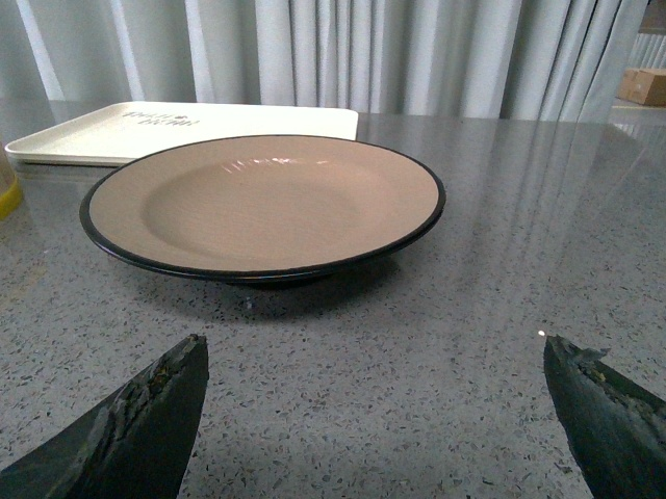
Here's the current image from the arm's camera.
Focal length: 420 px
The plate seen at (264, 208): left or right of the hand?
left
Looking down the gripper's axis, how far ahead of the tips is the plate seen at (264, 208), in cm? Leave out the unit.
21.3
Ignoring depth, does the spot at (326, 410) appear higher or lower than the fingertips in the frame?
lower
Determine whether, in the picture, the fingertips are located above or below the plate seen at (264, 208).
below
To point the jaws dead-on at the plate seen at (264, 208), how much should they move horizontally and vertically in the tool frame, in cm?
left: 6.1, down: 5.7
